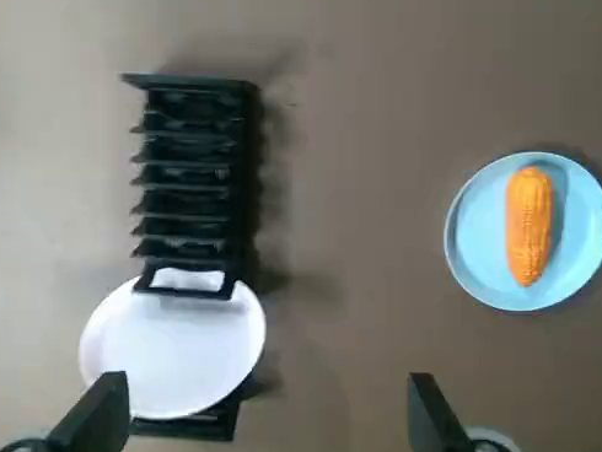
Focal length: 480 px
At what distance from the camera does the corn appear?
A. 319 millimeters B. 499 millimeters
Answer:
B
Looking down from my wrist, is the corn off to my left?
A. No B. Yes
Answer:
A
